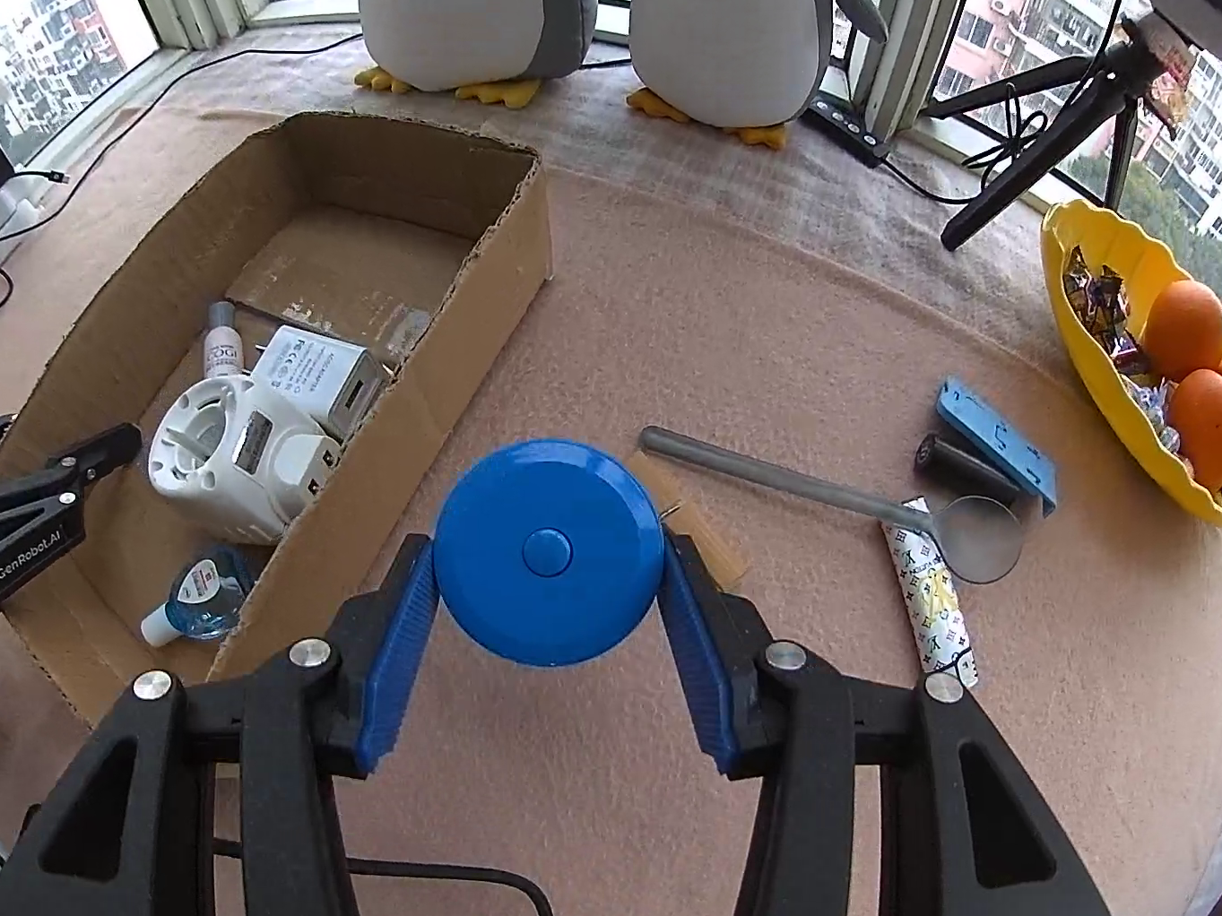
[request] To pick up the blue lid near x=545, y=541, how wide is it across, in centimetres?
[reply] About 4.8 centimetres across.
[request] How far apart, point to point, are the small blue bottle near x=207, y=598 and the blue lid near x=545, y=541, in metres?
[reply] I'd say 0.137 metres.
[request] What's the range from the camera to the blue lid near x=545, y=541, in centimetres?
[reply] That's 11.0 centimetres.
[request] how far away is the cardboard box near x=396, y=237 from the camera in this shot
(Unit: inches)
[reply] 10.4 inches, roughly.
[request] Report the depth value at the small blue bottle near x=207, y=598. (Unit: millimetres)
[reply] That's 162 millimetres.
